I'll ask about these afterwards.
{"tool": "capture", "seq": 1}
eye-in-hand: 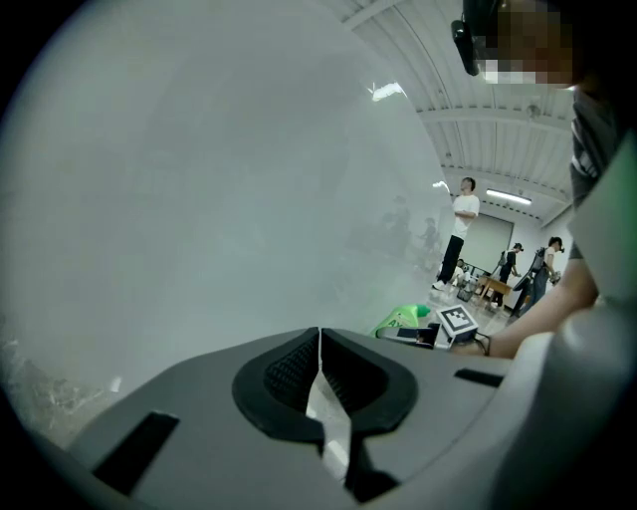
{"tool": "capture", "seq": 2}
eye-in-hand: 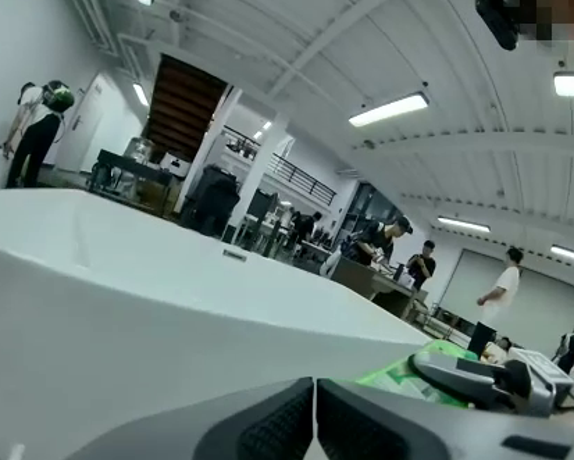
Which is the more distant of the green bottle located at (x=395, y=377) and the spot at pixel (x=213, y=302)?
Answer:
spot at pixel (x=213, y=302)
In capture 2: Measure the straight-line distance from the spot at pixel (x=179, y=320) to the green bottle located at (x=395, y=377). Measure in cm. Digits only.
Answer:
26.9
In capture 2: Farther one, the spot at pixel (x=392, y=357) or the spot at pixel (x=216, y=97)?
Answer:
spot at pixel (x=216, y=97)
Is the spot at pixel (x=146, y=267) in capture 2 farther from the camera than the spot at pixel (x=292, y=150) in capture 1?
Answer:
yes
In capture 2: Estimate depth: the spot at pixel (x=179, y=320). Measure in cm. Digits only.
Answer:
25.6
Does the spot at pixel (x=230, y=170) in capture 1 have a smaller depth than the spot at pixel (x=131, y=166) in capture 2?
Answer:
yes
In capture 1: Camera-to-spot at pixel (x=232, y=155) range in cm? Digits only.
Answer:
10.0
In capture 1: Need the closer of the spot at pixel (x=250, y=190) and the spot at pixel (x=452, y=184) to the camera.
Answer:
spot at pixel (x=250, y=190)
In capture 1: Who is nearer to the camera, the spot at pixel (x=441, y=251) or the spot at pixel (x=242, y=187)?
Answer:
spot at pixel (x=242, y=187)
